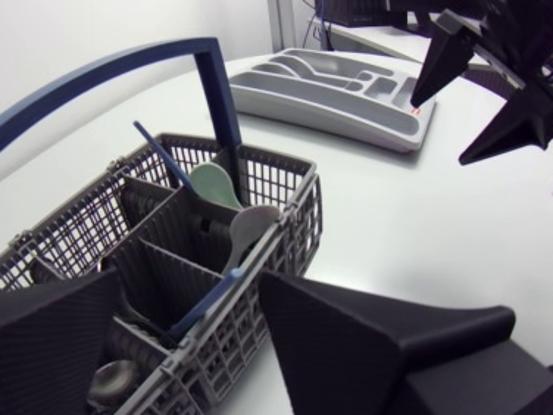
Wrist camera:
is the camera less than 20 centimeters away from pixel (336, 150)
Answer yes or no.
no
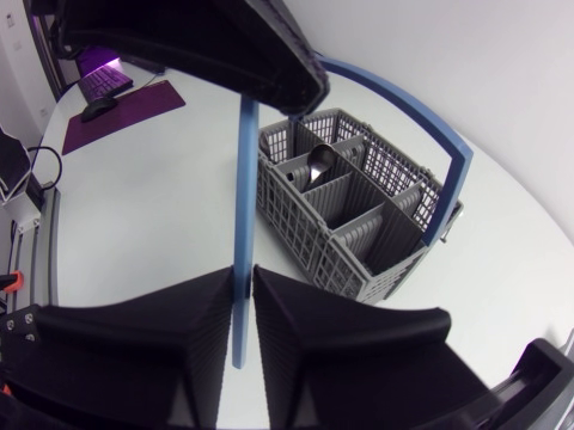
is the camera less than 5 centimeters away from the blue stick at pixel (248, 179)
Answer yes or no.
no
